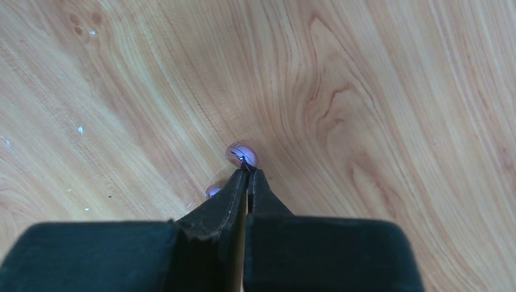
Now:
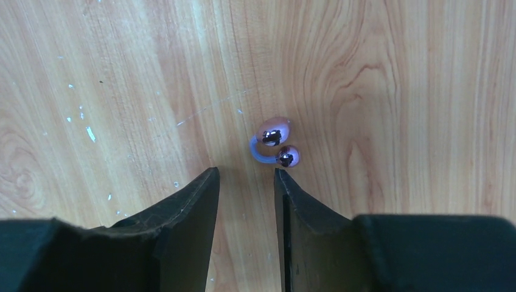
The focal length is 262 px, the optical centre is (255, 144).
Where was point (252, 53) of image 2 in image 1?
[227, 122]
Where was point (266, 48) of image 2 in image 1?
[237, 113]
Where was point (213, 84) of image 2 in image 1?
[204, 162]
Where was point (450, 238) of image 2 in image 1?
on the gripper
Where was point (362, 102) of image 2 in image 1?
[345, 123]
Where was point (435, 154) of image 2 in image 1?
[436, 142]
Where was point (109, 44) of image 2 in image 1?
[104, 163]
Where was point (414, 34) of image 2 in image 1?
[369, 45]
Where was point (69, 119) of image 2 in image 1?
hidden
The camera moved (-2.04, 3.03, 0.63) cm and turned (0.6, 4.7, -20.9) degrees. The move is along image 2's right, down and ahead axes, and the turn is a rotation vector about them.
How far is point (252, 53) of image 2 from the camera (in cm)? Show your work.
Same point in image 1: (227, 122)
Lens distortion: small
With the camera's turn undone = (227, 122) rotated by (-0.6, -4.7, 20.9) degrees = (215, 112)
Shift in y = 112 − 53 = 59 px
Pixels from centre = 112 − 144 = -32 px
Depth = (focal length × move down − pixels from centre × move ahead) / shift = (262 × 3.03 − (-32) × 0.63) / 59 = (793.86 − (-20.16)) / 59 = 814.02 / 59 = 13.8 cm
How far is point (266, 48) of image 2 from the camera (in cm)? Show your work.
Same point in image 1: (237, 113)
Lens distortion: small
With the camera's turn undone = (237, 113) rotated by (-0.6, -4.7, 20.9) degrees = (228, 107)
Shift in y = 107 − 48 = 59 px
Pixels from centre = 107 − 144 = -37 px
Depth = (focal length × move down − pixels from centre × move ahead) / shift = (262 × 3.03 − (-37) × 0.63) / 59 = (793.86 − (-23.31)) / 59 = 817.17 / 59 = 13.9 cm
